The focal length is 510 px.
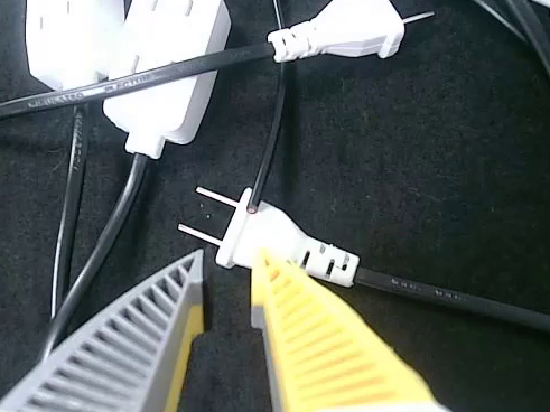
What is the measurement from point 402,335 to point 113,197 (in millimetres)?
100

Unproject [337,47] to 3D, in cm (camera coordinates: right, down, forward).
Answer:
(1.9, -4.8, 15.5)

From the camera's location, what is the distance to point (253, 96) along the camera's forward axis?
17.0 cm

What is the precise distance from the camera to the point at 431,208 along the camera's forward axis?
0.510ft

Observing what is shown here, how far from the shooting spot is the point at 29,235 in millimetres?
169

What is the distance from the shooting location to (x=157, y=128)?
152 millimetres

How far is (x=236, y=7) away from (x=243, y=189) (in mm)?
67

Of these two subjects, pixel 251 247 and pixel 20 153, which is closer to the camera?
pixel 251 247

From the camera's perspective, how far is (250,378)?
151 millimetres

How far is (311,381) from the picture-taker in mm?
90

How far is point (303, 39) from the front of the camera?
15.2 cm

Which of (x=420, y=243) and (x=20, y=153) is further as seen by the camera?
(x=20, y=153)

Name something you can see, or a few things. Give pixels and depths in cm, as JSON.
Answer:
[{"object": "white two-prong plug", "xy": [273, 242], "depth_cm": 15.0}]

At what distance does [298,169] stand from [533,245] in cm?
7.0

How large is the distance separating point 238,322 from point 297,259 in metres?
0.03

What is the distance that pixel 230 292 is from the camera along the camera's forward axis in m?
0.16

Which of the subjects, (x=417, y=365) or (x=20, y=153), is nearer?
(x=417, y=365)

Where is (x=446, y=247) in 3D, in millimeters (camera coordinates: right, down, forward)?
(49, 12, 153)
